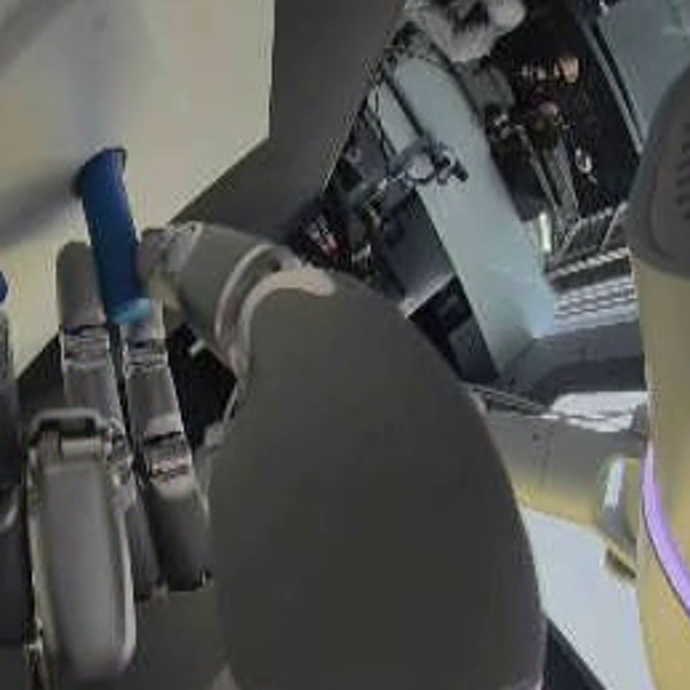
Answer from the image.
Need depth of the blue peg @ x=105, y=233 from the camera. -> 89 mm.
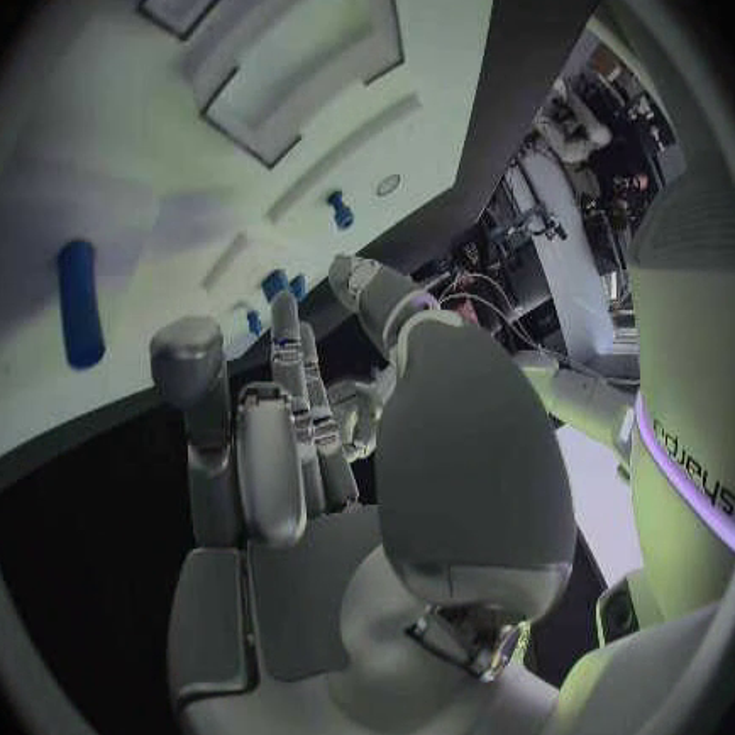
Need depth of the surface at x=219, y=271 from the camera. -> 141 mm.
